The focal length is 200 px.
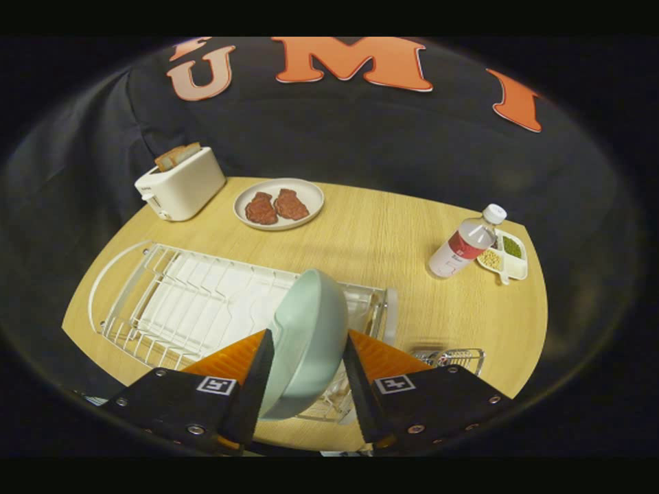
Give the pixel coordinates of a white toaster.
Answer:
(180,184)

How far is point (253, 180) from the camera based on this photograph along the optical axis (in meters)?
0.490

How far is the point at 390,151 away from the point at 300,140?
0.225 m

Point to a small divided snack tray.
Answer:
(507, 255)

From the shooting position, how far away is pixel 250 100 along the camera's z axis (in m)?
0.381

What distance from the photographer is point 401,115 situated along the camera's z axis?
36.3 centimetres

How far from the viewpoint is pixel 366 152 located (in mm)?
455

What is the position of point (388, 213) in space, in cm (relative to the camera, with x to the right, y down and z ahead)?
(13.1, -7.5, 43.0)

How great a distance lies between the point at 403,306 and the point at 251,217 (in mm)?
331

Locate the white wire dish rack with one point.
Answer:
[178, 302]

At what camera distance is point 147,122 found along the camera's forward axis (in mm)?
394

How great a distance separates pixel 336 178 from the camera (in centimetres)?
52.2

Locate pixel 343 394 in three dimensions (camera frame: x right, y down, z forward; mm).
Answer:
(27, 193, 214)

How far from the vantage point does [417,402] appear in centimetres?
5.7

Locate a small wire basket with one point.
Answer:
[459,357]

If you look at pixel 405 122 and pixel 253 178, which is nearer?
pixel 405 122

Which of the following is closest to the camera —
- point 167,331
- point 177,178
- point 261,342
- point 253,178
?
point 261,342

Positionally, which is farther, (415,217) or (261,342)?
(415,217)

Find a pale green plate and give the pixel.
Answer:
(309,302)

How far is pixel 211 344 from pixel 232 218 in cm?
27.1

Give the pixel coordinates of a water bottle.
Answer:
(466, 243)

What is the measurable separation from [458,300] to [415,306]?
3.92 inches

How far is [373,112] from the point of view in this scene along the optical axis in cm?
37.5
